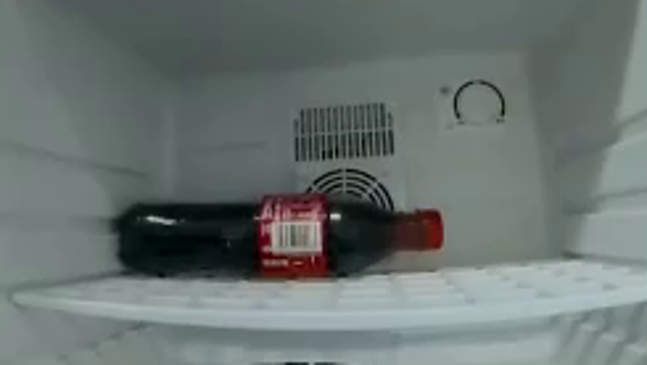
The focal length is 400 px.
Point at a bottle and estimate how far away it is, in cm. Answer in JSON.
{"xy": [286, 236], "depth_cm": 26.2}
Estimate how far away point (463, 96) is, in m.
0.332
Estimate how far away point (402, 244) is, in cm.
27.4
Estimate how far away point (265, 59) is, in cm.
34.1
